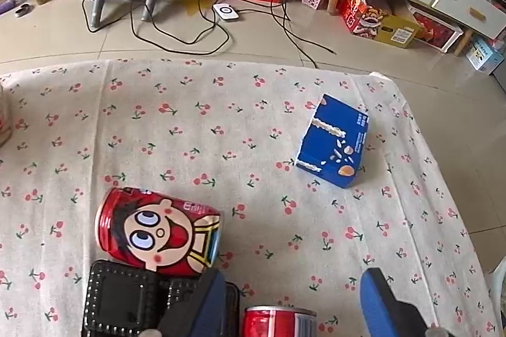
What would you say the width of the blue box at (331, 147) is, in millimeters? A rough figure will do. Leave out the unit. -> 59
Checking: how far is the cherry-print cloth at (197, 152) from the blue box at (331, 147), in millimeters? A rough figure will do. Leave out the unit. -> 126
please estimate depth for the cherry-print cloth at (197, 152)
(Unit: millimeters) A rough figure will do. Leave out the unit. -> 277
